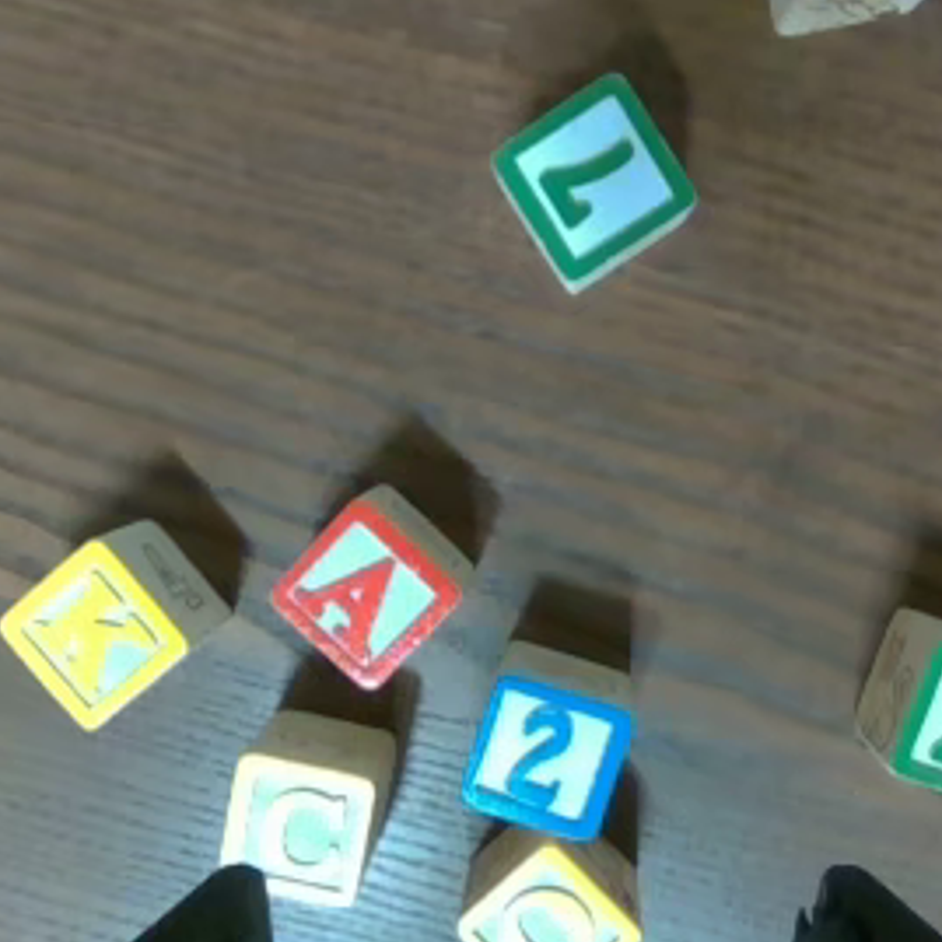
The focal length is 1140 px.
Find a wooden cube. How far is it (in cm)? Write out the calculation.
Pixel: (313, 779)
Edges: (287, 894), (326, 719)
Size in pixels = sqrt((326 - 287)**2 + (894 - 719)**2) = 179 px
Actual size ~ 3.8 cm
Depth = focal length * actual size / size in pixels = 1140 * 3.8 / 179 = 24.2 cm
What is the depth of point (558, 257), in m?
0.219
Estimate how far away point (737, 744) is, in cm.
26.2
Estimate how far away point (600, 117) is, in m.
0.215
